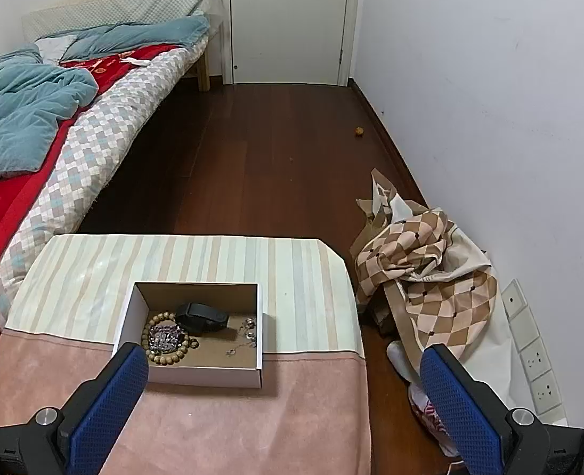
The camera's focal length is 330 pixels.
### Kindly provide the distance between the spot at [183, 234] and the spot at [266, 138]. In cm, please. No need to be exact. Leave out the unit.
77

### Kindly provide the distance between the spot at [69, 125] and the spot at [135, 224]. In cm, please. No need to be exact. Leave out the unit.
52

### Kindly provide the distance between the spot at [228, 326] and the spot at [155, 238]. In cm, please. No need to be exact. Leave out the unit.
23

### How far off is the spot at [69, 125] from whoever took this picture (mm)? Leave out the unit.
780

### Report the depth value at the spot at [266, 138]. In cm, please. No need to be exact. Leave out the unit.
170

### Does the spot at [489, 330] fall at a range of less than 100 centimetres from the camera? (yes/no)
Yes

